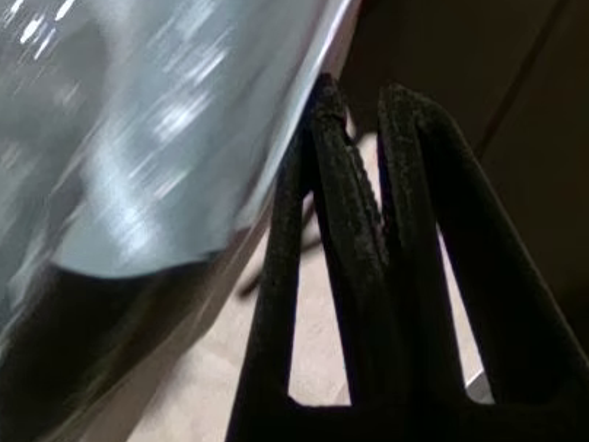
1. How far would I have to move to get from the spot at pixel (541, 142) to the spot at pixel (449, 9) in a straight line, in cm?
about 6.0 centimetres
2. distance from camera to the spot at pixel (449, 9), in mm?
about 344 millimetres
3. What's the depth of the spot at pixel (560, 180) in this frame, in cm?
about 35.1 centimetres
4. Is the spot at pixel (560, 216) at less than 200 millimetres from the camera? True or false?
false
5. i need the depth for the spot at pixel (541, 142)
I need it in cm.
about 34.8 centimetres
